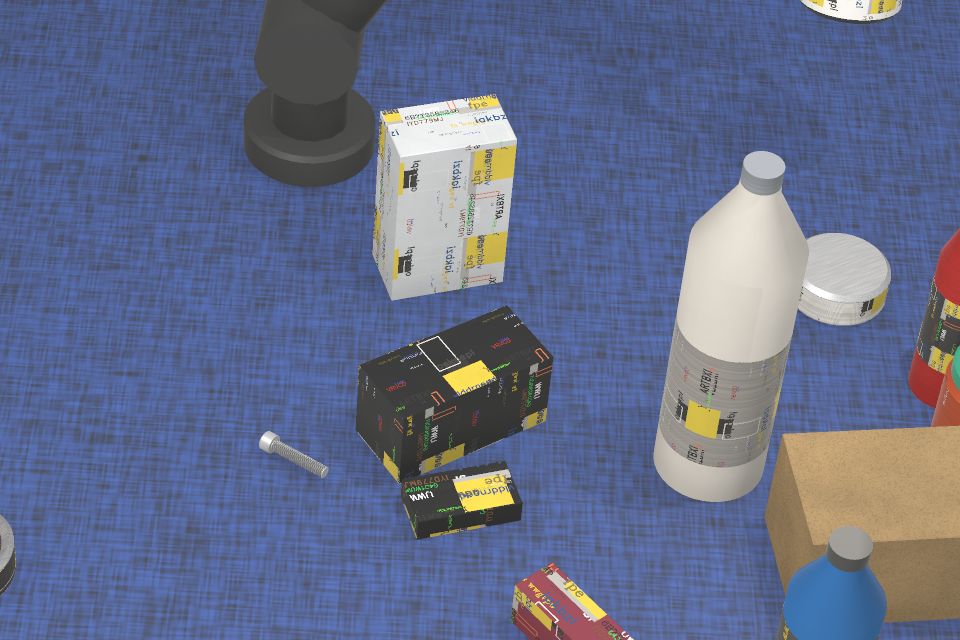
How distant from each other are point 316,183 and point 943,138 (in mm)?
575

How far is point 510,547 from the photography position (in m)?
2.03

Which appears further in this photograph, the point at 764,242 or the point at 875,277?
the point at 875,277

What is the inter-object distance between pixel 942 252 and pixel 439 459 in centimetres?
42.7

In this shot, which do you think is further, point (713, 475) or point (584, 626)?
point (713, 475)

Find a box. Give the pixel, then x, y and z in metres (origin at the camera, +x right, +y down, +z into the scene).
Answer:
(461, 499), at (-0.014, 0.137, 2.036)

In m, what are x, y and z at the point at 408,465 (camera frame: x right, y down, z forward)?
(-0.055, 0.113, 2.062)

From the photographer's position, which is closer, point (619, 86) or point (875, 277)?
point (875, 277)

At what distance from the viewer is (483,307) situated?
2219mm

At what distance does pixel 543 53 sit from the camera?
8.088 ft

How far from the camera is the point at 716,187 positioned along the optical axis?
2347mm

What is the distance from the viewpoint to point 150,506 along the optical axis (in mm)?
2039

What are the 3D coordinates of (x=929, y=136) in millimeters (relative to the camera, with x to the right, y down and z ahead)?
(408, -166, 2417)

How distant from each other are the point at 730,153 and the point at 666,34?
17.3cm

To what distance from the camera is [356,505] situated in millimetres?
2053

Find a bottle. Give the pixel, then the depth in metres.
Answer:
(731, 338), 1.956 metres

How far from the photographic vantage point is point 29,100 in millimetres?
2368

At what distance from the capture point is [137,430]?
209.4 cm

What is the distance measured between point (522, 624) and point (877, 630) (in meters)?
0.28
